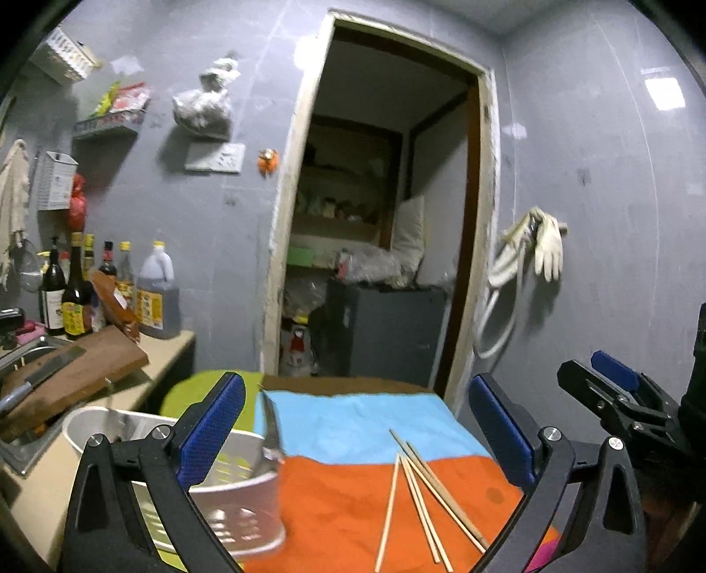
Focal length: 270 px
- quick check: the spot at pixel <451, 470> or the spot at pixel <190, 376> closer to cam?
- the spot at pixel <451, 470>
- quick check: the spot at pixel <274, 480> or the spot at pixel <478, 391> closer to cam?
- the spot at pixel <478, 391>
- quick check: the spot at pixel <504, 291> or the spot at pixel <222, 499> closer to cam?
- the spot at pixel <222, 499>
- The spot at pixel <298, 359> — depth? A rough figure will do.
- 171 cm
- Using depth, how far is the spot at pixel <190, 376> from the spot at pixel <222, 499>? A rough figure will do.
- 72 cm
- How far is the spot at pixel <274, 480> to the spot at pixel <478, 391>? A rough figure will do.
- 14 cm
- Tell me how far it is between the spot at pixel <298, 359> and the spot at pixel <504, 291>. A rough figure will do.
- 130 cm
